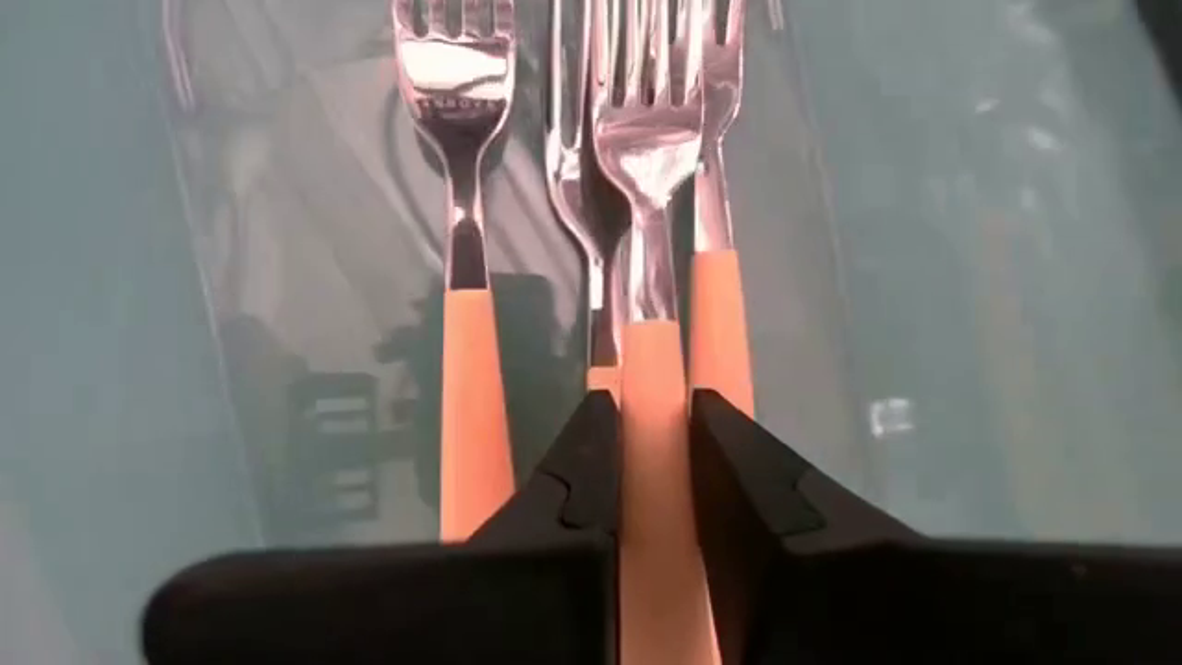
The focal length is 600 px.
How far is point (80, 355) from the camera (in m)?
0.12
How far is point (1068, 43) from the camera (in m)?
0.17
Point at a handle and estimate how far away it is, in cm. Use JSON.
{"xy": [473, 446], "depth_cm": 11.9}
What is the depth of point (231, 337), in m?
0.13
